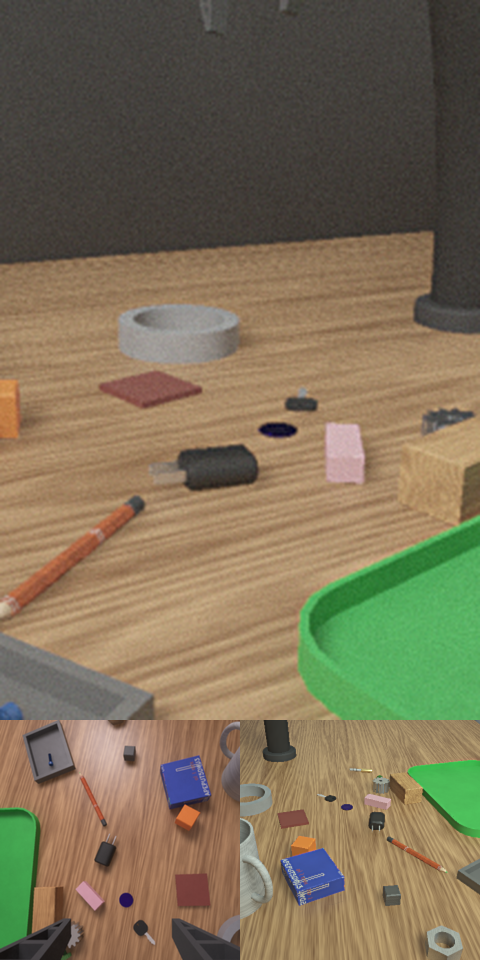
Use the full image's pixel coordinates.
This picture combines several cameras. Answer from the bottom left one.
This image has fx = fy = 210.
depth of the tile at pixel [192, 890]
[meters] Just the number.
0.351
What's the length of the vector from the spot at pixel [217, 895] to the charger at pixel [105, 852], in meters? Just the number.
0.203
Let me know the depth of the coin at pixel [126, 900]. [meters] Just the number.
0.367
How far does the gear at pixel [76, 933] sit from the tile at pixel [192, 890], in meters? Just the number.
0.210
